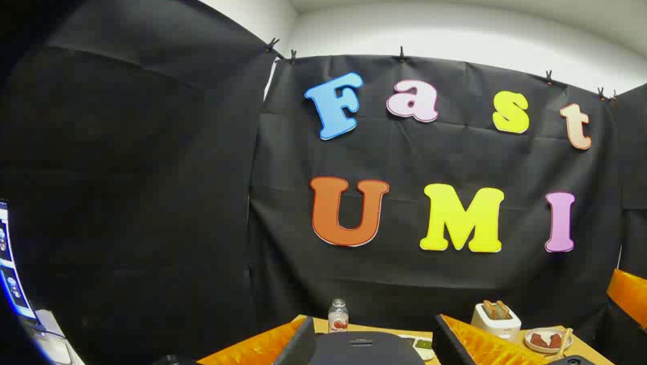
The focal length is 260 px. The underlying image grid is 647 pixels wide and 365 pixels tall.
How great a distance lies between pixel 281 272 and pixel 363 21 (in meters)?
1.600

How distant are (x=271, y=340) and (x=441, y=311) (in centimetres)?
97.4

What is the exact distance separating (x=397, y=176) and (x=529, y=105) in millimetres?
728

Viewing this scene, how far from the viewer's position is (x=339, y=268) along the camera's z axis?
957 mm

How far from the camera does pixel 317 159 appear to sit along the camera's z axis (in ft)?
3.516

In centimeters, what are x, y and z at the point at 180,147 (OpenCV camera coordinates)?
(-50.9, -14.7, 80.3)

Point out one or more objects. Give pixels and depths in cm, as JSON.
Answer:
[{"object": "small dish", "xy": [545, 339], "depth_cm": 45.4}, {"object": "white holder", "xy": [495, 317], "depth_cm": 52.3}, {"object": "small bottle", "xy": [338, 315], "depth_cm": 66.4}]

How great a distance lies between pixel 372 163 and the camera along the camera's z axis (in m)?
1.007

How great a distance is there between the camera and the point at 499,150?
85.5 centimetres

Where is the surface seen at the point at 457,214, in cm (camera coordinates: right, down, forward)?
(50.5, 13.4, 87.5)

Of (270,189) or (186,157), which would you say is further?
(270,189)

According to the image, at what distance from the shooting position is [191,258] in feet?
2.676

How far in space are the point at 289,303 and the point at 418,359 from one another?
0.785m

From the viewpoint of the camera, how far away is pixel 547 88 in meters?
0.804

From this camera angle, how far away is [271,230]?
1048 millimetres

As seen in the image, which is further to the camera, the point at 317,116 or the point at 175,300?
the point at 317,116

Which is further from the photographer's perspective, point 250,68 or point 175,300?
point 250,68

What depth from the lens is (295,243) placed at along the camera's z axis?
3.348 feet
